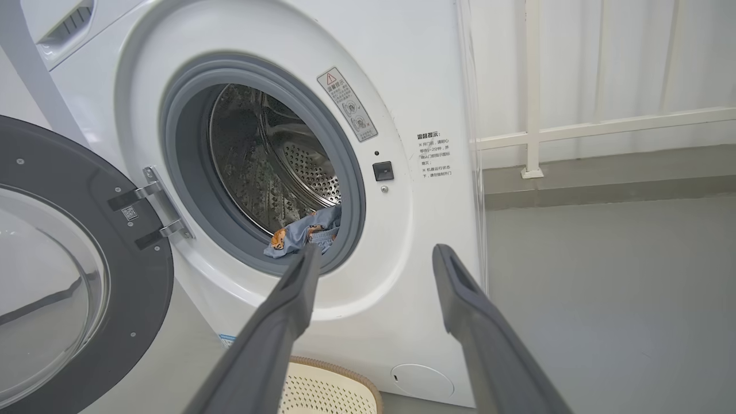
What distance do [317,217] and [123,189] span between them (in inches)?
11.30

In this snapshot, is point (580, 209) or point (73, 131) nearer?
point (73, 131)

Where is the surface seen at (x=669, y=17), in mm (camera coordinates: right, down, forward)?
(836, -526, 713)

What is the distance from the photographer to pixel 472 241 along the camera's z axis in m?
0.295

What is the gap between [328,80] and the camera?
0.917 ft

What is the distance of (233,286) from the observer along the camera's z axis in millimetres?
501

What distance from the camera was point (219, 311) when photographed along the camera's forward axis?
550 millimetres

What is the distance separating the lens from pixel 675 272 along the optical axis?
23.52 inches

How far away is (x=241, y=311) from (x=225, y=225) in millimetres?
171

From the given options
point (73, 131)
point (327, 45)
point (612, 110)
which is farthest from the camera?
point (612, 110)

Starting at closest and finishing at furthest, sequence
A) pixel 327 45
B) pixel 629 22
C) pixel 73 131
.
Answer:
pixel 327 45 → pixel 73 131 → pixel 629 22

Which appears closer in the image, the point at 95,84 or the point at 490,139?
the point at 95,84

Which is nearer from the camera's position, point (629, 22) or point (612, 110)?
point (629, 22)

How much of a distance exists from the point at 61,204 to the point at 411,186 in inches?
17.75

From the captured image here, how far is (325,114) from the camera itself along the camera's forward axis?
298 millimetres

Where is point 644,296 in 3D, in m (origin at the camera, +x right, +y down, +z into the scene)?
(0.585, 0.187, 0.567)

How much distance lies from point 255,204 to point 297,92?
390 mm

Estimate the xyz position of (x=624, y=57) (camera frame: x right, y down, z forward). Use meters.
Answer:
(0.760, -0.443, 0.790)

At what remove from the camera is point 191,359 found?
736 mm

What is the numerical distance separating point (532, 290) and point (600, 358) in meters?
0.194

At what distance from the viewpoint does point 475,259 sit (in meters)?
0.304

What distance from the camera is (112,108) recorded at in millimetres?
369

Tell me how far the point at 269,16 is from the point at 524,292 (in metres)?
0.721
